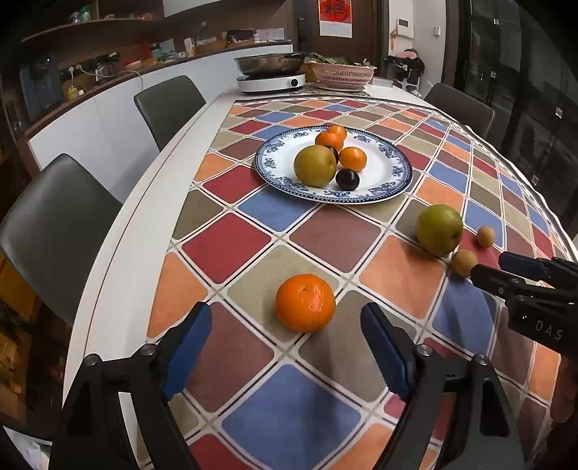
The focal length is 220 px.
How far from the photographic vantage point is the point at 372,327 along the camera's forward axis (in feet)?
0.32

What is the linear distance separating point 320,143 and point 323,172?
0.09 meters

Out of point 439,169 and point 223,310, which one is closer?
point 223,310

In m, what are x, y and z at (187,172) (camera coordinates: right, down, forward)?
(-0.154, -0.097, 0.309)

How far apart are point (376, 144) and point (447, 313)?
273 millimetres

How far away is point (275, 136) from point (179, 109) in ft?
1.99

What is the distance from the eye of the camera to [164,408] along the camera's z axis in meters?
0.04

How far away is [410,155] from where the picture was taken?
319mm

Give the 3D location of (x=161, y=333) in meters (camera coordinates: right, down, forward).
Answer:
(-0.103, 0.078, 0.146)

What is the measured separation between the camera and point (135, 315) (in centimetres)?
15.7

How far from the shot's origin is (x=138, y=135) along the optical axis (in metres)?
0.86

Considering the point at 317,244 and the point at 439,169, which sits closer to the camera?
the point at 317,244

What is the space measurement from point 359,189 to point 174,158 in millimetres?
323

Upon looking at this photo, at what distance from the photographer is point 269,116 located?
0.46 meters

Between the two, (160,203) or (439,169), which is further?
(439,169)

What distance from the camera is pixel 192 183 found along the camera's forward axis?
28.4 cm

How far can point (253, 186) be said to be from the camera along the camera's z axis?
0.880 feet

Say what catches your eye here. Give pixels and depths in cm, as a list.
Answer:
- big green apple [439,229]: 16.0 cm
- loose orange [305,302]: 13.1 cm
- pan [269,72]: 59.7 cm
- blue-rimmed plate [394,162]: 28.0 cm
